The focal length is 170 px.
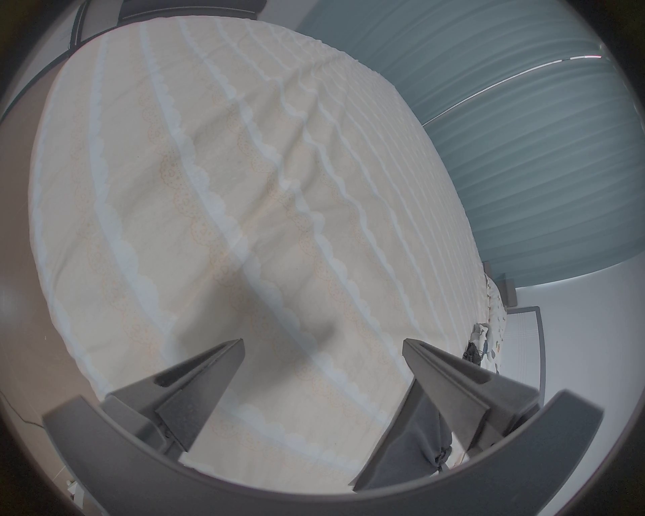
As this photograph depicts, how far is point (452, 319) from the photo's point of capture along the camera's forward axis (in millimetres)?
386

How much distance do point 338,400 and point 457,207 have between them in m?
1.02

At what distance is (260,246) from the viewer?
0.14 meters

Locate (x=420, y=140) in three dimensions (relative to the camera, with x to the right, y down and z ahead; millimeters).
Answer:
(444, -530, 625)

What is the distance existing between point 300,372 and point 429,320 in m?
0.28

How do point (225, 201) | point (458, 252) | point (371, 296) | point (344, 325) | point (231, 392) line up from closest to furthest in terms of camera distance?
point (231, 392) < point (225, 201) < point (344, 325) < point (371, 296) < point (458, 252)

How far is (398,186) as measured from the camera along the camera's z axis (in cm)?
32.0

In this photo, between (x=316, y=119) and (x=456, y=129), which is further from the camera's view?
(x=456, y=129)

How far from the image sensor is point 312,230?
0.17m

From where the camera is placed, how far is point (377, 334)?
0.20 metres

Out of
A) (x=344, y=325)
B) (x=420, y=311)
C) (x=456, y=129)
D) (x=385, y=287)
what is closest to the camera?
(x=344, y=325)

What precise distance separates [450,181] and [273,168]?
1.11 metres

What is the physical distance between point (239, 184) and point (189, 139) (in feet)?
0.21

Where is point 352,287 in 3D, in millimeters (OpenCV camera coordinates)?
(34, 32, 190)

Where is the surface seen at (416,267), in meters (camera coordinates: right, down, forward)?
(0.171, 0.018, 0.292)

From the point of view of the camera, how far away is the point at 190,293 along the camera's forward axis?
0.328ft

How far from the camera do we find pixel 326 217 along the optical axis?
0.18m

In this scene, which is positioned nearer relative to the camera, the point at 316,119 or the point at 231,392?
the point at 231,392

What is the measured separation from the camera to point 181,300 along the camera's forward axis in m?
0.10

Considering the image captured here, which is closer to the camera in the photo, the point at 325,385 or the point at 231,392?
the point at 231,392

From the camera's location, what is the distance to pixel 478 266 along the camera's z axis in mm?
872

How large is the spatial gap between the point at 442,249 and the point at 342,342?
0.41m

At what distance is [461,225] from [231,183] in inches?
38.20
